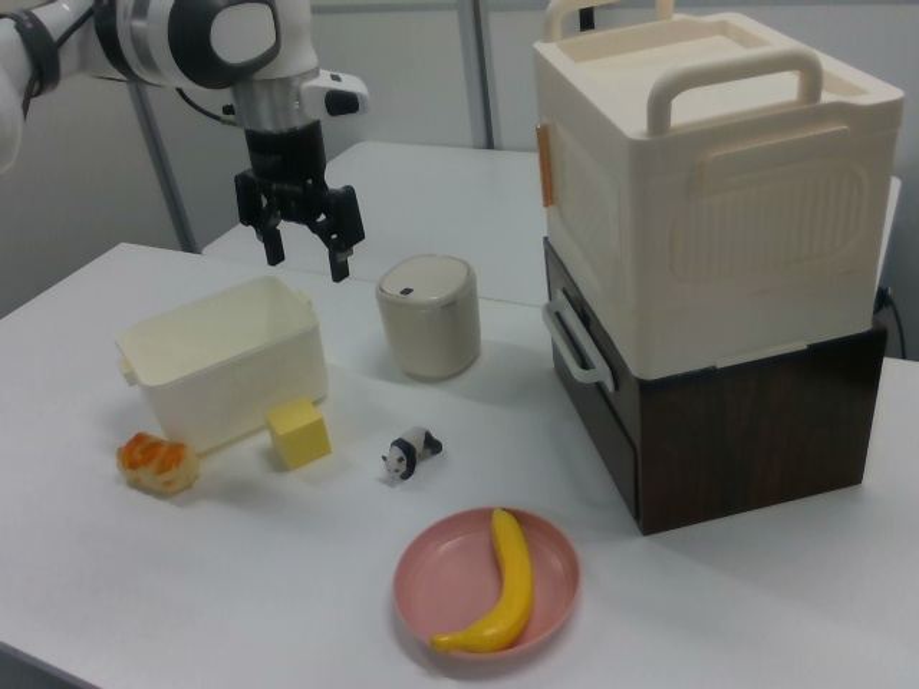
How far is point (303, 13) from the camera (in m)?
0.797
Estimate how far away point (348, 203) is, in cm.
87.3
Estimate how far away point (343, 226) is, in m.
0.872
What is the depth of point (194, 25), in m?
0.699
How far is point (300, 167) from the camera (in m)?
0.855
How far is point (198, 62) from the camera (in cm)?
71.3
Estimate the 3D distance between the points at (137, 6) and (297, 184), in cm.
22.6
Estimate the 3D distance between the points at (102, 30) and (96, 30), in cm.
0.8
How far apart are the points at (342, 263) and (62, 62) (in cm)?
31.4
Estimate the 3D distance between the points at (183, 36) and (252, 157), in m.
0.176
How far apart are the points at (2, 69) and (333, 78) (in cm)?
33.0
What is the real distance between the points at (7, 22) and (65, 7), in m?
0.059
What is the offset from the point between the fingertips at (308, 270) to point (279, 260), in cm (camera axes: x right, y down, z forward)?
-3.6, -1.3, 2.1
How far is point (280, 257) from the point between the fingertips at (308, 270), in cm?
4.4
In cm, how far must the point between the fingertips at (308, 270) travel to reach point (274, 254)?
4.5
